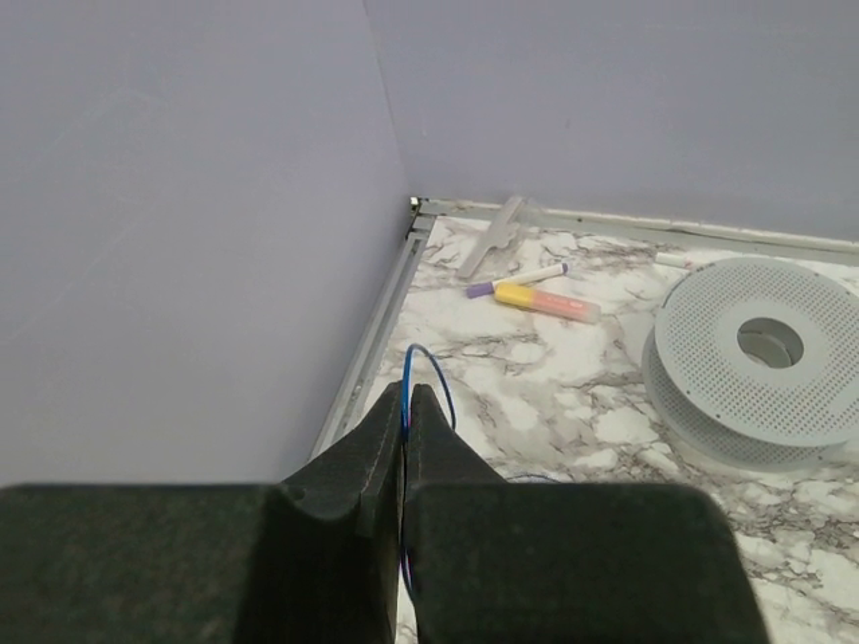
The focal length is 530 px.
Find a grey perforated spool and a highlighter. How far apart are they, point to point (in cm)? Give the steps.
Grey perforated spool: pixel (738, 314), depth ≈ 49.1 cm
Highlighter: pixel (512, 294), depth ≈ 60.1 cm
Offset in the image plane ≈ 19.9 cm
Depth offset = 60.1 - 49.1 = 11.0 cm
Distance = √(offset in the image plane² + depth offset²) = √(19.9² + 11.0²) = 22.7 cm
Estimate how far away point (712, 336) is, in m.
0.483
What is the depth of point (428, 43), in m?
0.557
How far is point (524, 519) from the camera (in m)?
0.032
